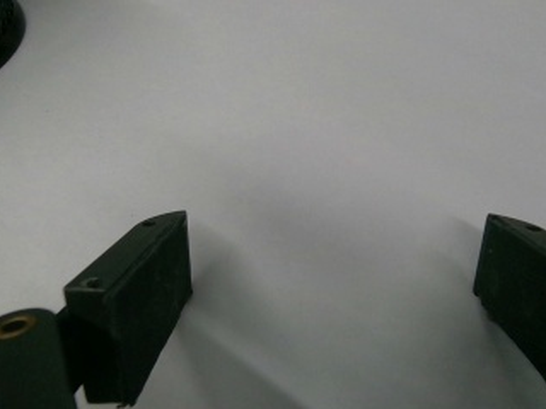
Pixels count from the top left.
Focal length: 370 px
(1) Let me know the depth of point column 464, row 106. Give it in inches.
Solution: 4.7
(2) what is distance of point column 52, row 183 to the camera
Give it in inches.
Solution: 4.3
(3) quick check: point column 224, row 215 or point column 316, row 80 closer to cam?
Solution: point column 224, row 215
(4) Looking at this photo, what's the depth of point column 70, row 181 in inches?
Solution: 4.2
